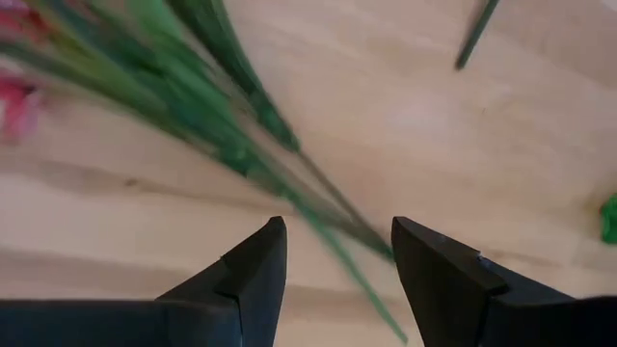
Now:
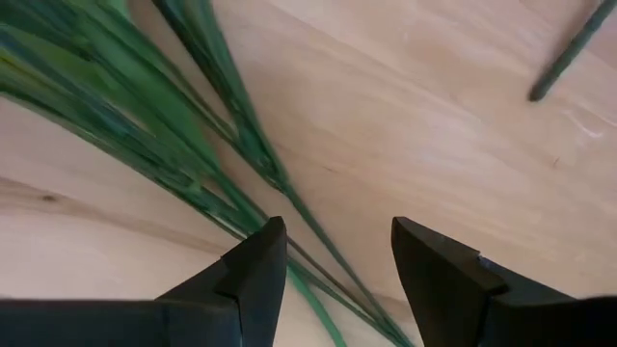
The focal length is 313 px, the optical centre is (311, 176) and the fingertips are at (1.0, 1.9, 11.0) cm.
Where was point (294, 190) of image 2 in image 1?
[302, 151]
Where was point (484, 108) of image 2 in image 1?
[426, 77]
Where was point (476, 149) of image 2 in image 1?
[426, 108]
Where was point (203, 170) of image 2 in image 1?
[242, 143]
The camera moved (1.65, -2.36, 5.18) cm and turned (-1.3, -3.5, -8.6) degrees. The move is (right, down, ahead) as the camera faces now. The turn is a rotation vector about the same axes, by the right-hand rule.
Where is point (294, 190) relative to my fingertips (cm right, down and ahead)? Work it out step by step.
Same point in image 1: (302, 151)
Lens distortion: small
Corrected for the turn = (302, 151) rotated by (1.3, 3.5, 8.6) degrees = (325, 144)
Parallax in y = 144 − 190 = -46 px
Pixels from centre = 144 − 176 = -32 px
Depth = (focal length × move down − pixels from centre × move ahead) / parallax = (313 × (-2.36) − (-32) × 5.18) / (-46) = (-738.68 − (-165.76)) / (-46) = -572.92 / (-46) = 12.5 cm
Right of the camera = (x − centre x) × depth / focal length = (294 − 311) × 12.5 / 313 = -0.7 cm
Down from the camera = (y − centre y) × depth / focal length = (190 − 176) × 12.5 / 313 = 0.6 cm
Offset = (right, down, depth) − fingertips = (-0.7, 0.6, 12.5) − (1.0, 1.9, 11.0) = (-1.7, -1.3, 1.5) cm
Would the fingertips close on that exact spot? no
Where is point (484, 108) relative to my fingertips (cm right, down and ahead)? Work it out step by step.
Same point in image 1: (426, 77)
Lens distortion: small
Corrected for the turn = (426, 77) rotated by (1.3, 3.5, 8.6) degrees = (464, 87)
Parallax in y = 87 − 108 = -21 px
Pixels from centre = 87 − 176 = -89 px
Depth = (focal length × move down − pixels from centre × move ahead) / parallax = (313 × (-2.36) − (-89) × 5.18) / (-21) = (-738.68 − (-461.02)) / (-21) = -277.66 / (-21) = 13.2 cm
Right of the camera = (x − centre x) × depth / focal length = (484 − 311) × 13.2 / 313 = 7.3 cm
Down from the camera = (y − centre y) × depth / focal length = (108 − 176) × 13.2 / 313 = -2.9 cm
Offset = (right, down, depth) − fingertips = (7.3, -2.9, 13.2) − (1.0, 1.9, 11.0) = (6.3, -4.8, 2.2) cm
Would the fingertips close on that exact spot? no
